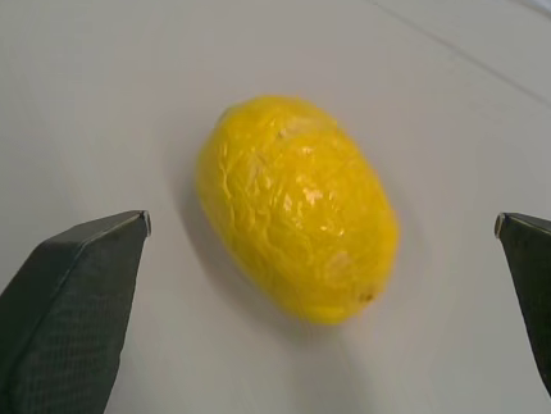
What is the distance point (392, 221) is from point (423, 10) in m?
0.153

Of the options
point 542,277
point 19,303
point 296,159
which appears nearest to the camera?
point 19,303

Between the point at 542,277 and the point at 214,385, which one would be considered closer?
the point at 542,277

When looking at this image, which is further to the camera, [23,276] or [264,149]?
[264,149]

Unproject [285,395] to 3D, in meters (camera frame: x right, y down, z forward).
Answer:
(0.003, 0.059, 0.159)

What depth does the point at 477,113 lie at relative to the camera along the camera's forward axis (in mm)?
229

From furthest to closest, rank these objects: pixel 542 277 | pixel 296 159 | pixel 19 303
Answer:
pixel 296 159 > pixel 542 277 > pixel 19 303

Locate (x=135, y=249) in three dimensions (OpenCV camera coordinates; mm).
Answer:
(-26, 8, 96)

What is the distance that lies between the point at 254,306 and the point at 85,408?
98 millimetres

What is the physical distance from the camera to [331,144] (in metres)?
0.148

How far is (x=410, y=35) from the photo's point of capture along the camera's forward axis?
246 millimetres

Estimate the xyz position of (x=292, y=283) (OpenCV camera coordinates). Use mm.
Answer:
(5, 21, 139)

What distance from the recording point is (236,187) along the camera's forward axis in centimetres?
14.2

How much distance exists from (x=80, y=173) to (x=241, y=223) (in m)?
0.075

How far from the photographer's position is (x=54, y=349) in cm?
6.3

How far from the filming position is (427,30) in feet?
0.819

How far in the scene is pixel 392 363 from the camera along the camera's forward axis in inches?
6.54

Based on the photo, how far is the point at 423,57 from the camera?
241 mm

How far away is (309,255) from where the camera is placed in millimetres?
136

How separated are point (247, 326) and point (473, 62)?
0.173m

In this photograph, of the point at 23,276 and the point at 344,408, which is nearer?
the point at 23,276

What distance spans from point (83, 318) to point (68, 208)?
4.47 inches
